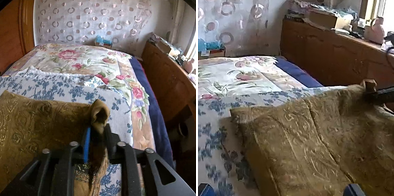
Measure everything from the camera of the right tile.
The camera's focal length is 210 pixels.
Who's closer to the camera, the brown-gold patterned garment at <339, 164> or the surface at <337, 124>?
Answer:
brown-gold patterned garment at <339, 164>
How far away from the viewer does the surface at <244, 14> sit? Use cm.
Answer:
204.4
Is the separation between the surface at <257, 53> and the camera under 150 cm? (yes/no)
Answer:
no
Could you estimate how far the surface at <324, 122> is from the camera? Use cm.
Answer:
31.8
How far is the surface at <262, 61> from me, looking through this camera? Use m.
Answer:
1.528
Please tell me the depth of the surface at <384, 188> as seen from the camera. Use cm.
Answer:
21.9
